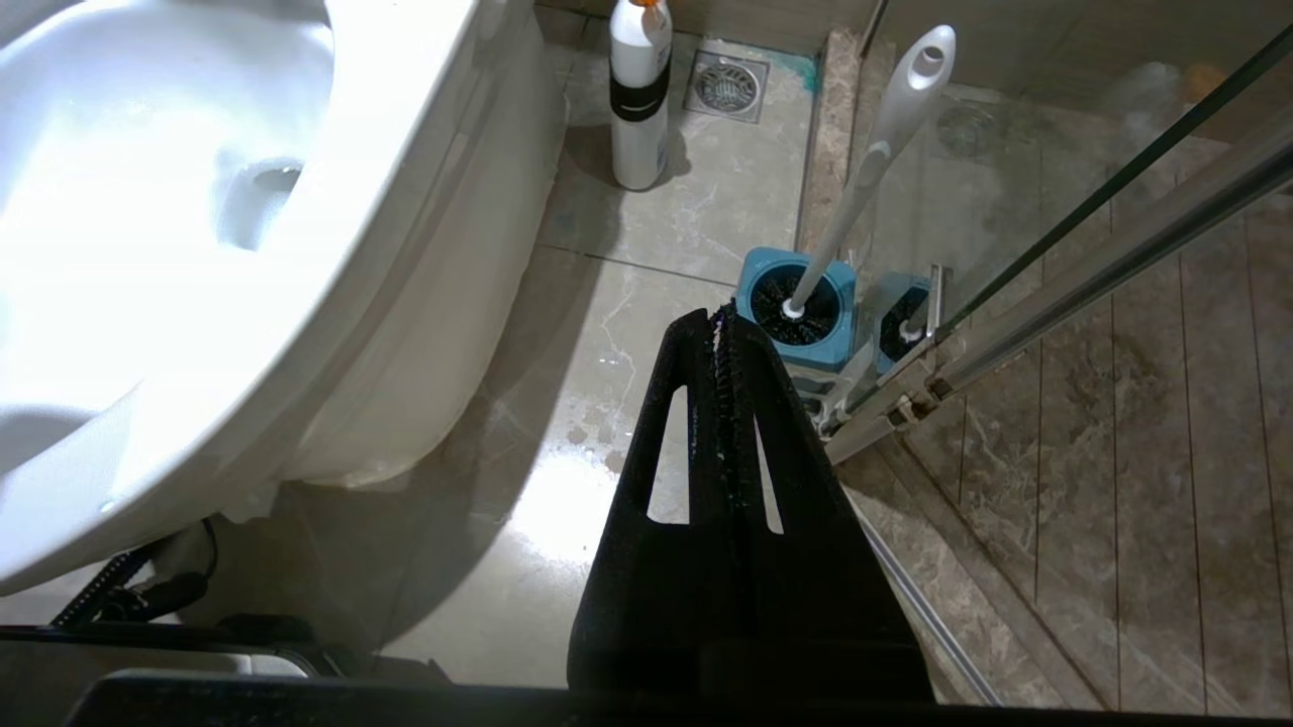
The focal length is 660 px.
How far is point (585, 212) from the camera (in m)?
0.791
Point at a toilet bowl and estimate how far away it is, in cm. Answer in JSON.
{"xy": [280, 154], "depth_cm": 53.8}
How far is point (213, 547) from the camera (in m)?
0.648
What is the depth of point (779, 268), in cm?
58.4
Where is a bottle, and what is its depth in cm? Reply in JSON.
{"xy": [630, 147], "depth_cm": 73.1}
